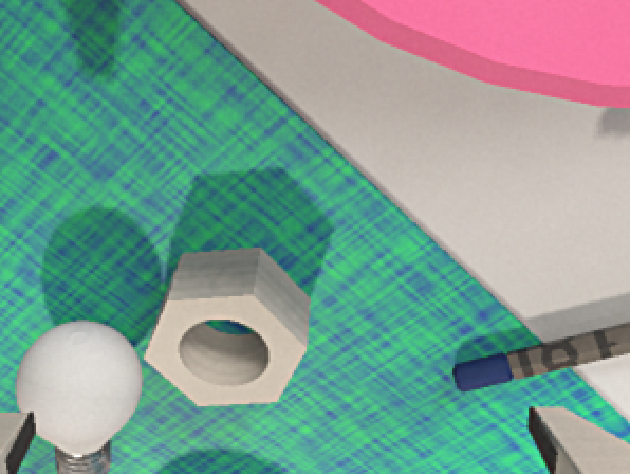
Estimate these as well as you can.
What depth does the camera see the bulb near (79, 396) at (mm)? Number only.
170
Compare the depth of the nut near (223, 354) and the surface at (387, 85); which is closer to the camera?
surface at (387, 85)
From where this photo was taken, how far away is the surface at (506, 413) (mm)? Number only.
204
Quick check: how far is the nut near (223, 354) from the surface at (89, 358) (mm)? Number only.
31
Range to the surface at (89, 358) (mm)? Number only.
173
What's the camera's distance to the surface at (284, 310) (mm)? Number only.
171
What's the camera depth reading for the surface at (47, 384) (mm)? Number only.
170
